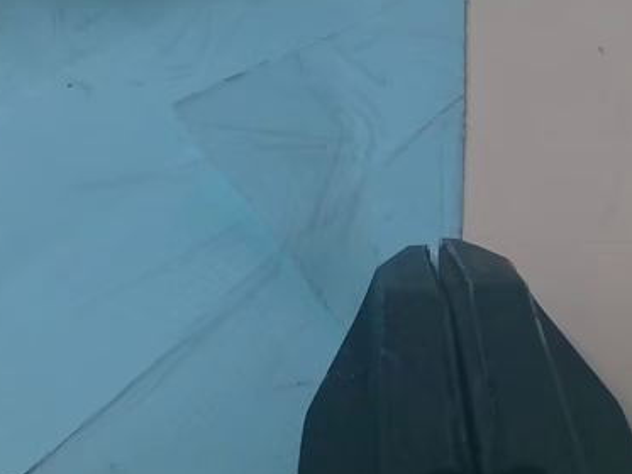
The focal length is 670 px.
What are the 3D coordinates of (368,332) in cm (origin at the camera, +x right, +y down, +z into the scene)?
(0.6, 1.0, 7.2)

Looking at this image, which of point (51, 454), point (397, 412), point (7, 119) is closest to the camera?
point (397, 412)

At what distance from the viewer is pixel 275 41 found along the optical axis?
130mm

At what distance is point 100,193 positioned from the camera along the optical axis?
115mm

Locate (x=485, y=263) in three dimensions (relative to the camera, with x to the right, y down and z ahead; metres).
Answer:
(0.020, 0.003, 0.078)

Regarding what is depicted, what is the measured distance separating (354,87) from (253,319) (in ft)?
0.157

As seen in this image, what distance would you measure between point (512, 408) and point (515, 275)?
18 mm

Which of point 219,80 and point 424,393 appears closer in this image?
point 424,393

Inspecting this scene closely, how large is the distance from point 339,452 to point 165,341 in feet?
0.143

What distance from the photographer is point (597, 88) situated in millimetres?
113

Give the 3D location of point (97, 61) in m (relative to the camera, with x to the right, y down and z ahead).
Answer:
(-0.043, -0.035, 0.135)

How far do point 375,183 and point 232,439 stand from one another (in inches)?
1.79

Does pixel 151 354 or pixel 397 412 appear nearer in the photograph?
pixel 397 412

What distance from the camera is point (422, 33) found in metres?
0.125

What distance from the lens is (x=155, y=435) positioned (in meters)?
0.092

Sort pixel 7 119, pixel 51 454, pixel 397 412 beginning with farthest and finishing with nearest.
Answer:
pixel 7 119
pixel 51 454
pixel 397 412

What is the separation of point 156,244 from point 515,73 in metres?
0.070

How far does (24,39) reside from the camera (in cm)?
14.0

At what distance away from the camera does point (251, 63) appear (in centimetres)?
12.8

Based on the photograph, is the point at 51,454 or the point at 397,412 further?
the point at 51,454

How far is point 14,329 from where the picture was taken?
104 millimetres

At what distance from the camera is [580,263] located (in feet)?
0.328

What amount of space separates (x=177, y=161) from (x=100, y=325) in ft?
0.103
